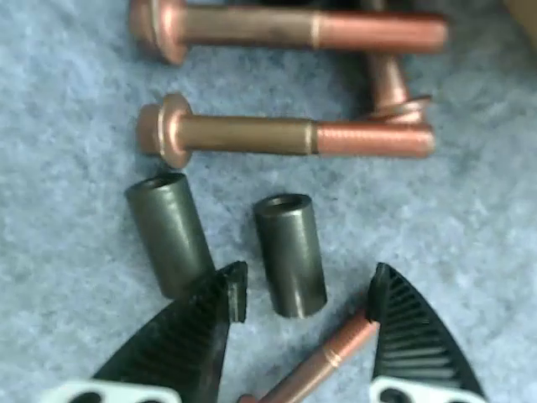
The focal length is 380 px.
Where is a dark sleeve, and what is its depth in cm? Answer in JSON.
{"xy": [291, 254], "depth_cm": 10.8}
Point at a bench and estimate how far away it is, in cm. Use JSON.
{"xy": [68, 168], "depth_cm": 11.6}
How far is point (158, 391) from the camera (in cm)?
7.3
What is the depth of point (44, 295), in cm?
12.9
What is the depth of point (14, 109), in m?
0.110
